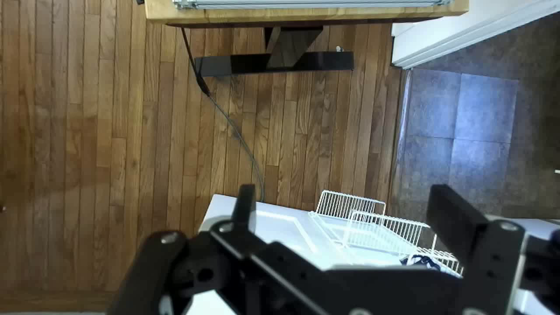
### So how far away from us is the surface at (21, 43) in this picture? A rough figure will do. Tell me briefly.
1.3 metres or so.

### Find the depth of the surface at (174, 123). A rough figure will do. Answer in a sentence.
It's about 1.4 metres away.

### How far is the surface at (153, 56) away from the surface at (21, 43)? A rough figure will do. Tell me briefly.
0.5 metres

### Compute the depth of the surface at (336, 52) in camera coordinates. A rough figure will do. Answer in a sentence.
The camera is 1.3 metres from the surface at (336, 52).

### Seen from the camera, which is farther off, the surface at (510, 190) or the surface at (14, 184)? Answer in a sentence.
I think the surface at (510, 190).

